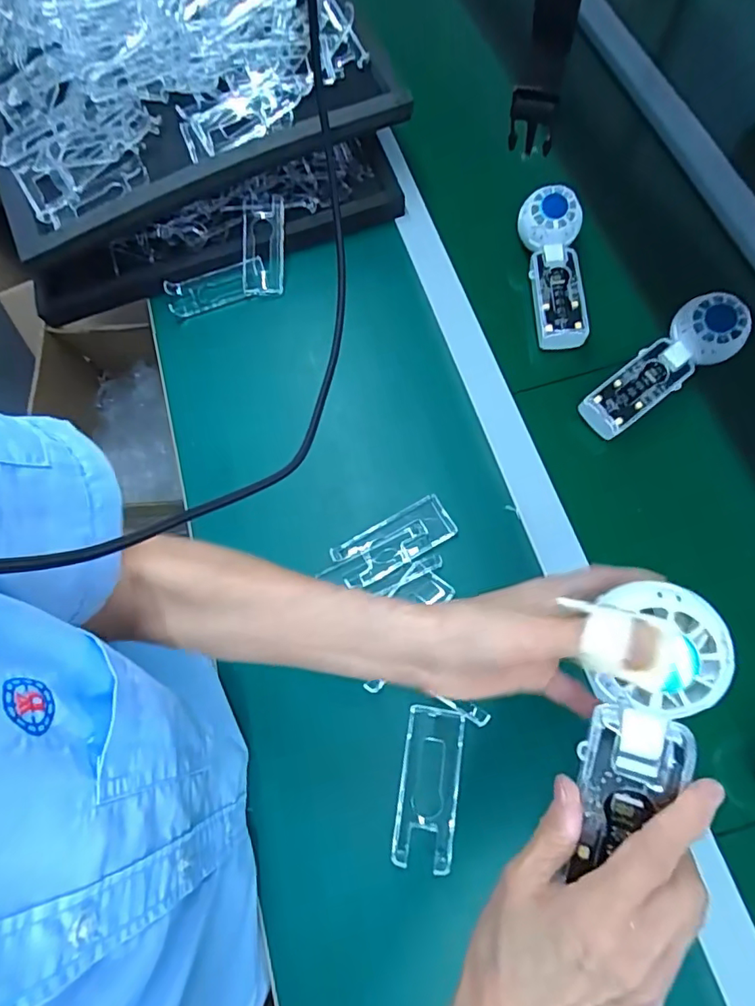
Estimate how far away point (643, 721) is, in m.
0.230
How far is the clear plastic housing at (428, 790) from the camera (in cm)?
40.3
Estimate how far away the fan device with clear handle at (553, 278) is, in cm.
52.3
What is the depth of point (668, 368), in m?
0.466
